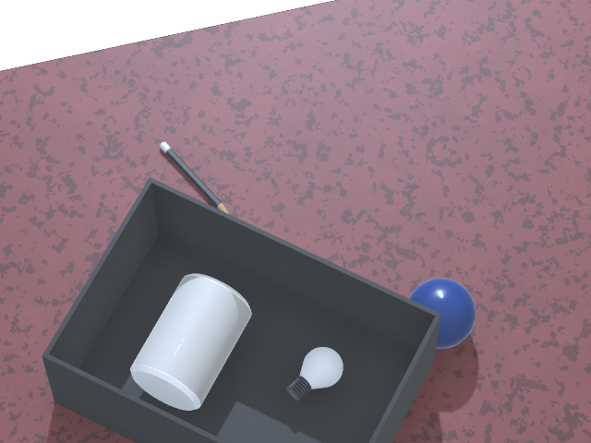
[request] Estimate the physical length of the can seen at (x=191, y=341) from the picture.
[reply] Around 0.4 feet long.
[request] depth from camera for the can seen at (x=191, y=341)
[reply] Somewhere near 6.5 feet.
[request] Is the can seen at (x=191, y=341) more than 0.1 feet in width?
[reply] yes
